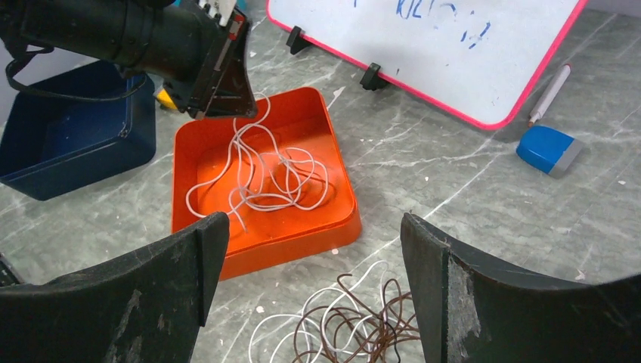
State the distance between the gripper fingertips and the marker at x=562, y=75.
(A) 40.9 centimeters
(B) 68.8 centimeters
A
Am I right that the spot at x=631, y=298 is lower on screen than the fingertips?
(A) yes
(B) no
A
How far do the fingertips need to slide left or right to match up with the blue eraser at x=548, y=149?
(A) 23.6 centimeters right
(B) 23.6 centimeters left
A
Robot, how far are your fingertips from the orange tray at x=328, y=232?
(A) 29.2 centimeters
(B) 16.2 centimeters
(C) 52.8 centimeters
B
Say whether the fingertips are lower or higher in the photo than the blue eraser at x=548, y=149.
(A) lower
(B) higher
A
